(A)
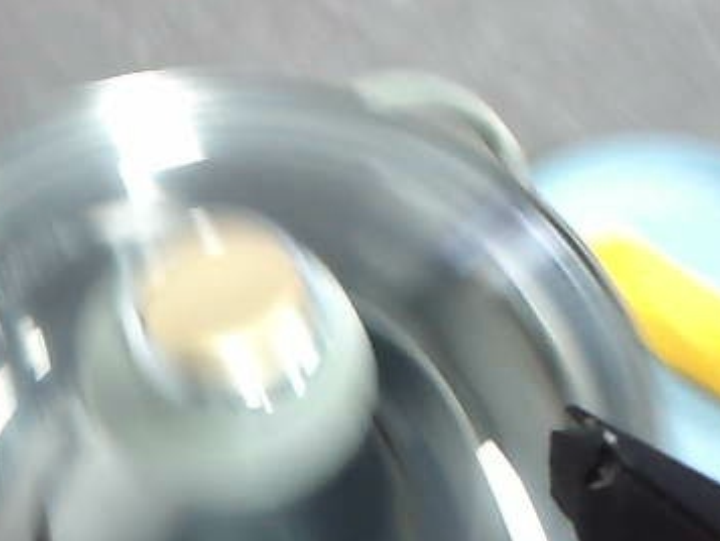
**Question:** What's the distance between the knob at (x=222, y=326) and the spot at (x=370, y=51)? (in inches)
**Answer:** 13

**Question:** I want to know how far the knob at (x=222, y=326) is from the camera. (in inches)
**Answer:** 8

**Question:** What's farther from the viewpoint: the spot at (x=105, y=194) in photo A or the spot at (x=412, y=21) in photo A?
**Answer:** spot at (x=412, y=21) in photo A

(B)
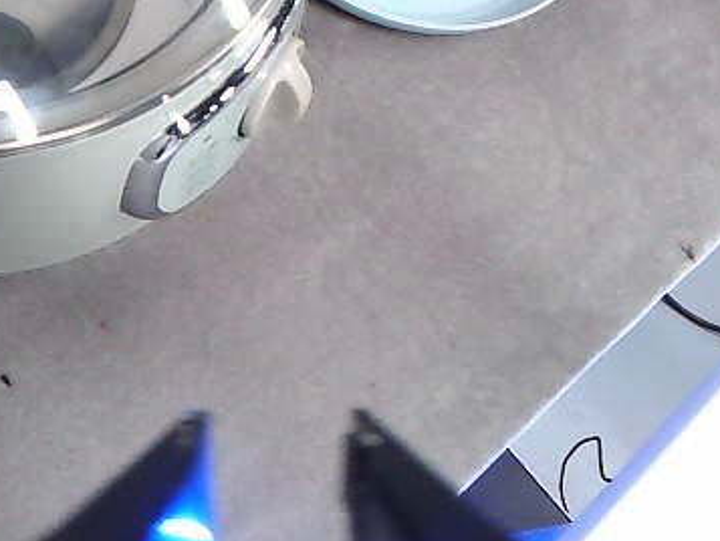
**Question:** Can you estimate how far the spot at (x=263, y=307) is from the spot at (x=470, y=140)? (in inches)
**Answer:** 5

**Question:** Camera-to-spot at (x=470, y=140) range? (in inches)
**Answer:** 17

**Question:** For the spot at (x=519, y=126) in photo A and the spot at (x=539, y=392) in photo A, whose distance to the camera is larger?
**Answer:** spot at (x=519, y=126) in photo A

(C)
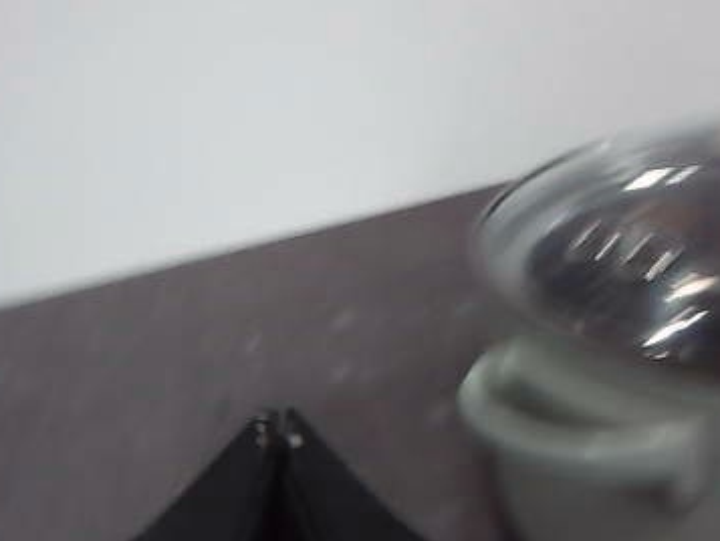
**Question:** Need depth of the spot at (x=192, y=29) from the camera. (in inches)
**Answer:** 29

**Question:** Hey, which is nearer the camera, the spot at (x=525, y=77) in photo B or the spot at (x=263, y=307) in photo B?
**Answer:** spot at (x=263, y=307) in photo B

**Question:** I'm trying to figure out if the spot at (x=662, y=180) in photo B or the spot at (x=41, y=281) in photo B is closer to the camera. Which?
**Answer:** spot at (x=41, y=281) in photo B

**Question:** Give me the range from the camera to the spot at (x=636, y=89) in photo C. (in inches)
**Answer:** 34

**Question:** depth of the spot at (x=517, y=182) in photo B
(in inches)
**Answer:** 17

